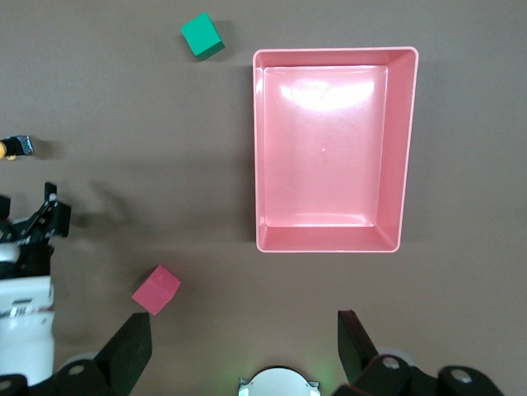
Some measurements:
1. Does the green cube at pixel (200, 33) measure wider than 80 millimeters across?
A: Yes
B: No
B
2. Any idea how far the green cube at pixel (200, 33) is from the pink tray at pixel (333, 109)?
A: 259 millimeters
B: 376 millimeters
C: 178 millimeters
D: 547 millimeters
A
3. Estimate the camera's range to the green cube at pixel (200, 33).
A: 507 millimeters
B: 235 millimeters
A
